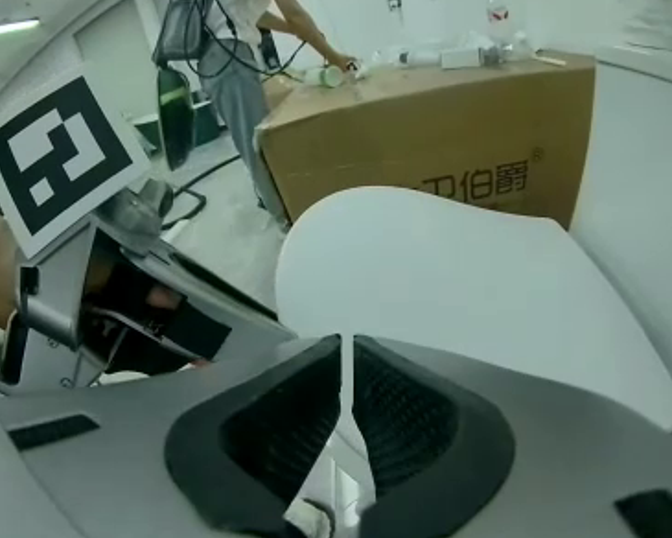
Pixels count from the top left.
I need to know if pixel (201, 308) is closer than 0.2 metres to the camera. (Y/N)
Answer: Y
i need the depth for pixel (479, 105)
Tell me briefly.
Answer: The depth of pixel (479, 105) is 0.4 metres.
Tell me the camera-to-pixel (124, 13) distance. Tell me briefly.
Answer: Along the camera's viewing axis, pixel (124, 13) is 2.2 metres out.
